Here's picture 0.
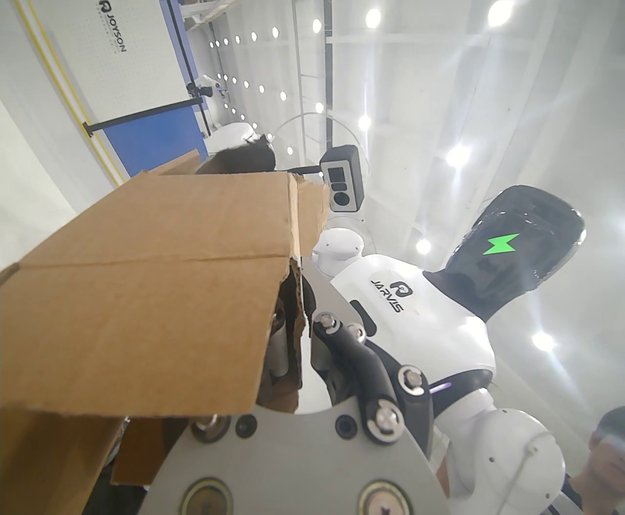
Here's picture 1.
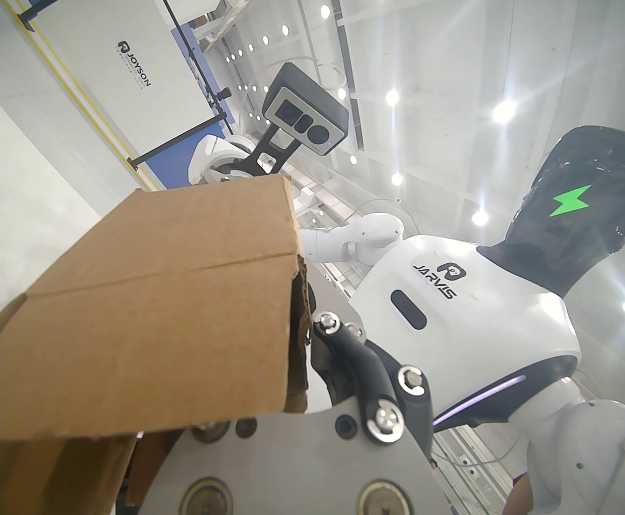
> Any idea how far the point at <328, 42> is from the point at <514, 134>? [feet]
12.3 feet.
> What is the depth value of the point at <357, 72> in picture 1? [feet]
14.5 feet.
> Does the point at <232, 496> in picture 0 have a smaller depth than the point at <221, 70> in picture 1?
Yes.
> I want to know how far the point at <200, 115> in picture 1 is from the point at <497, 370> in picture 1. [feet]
10.1 feet.
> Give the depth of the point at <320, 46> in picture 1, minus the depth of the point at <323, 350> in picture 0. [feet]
14.6 feet.
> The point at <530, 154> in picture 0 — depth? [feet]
10.0 feet.
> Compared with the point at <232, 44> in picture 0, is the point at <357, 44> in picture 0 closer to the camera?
Yes.
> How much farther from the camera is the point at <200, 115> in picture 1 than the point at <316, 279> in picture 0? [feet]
7.7 feet.
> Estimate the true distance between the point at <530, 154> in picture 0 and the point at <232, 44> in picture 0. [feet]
22.8 feet.
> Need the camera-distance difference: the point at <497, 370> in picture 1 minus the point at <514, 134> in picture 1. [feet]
-9.6 feet.
